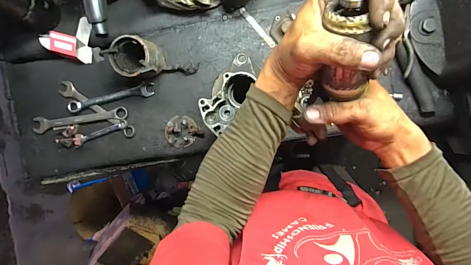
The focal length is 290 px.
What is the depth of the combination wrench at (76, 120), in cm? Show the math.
Opposite edges: (33, 128), (127, 116)
True size parallel to the image plane ≈ 21.7 cm
Size in pixels = √((127 - 33)² + (128 - 116)²) = 95 px
Depth = focal length × true size / size in pixels = 290 × 21.7 / 95 = 66.2 cm
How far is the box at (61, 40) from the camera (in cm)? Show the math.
Opposite edges: (38, 38), (89, 38)
True size parallel to the image plane ≈ 11.4 cm
Size in pixels = 89 - 38 = 51 px
Depth = focal length × true size / size in pixels = 290 × 11.4 / 51 = 64.8 cm
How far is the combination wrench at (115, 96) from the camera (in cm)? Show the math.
Opposite edges: (67, 109), (153, 90)
True size parallel to the image plane ≈ 20.1 cm
Size in pixels = √((153 - 67)² + (109 - 90)²) = 88 px
Depth = focal length × true size / size in pixels = 290 × 20.1 / 88 = 66.2 cm
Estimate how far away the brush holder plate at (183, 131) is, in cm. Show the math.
Opposite edges: (167, 141), (195, 122)
True size parallel to the image plane ≈ 7.5 cm
Size in pixels = √((195 - 167)² + (141 - 122)²) = 34 px
Depth = focal length × true size / size in pixels = 290 × 7.5 / 34 = 64.0 cm
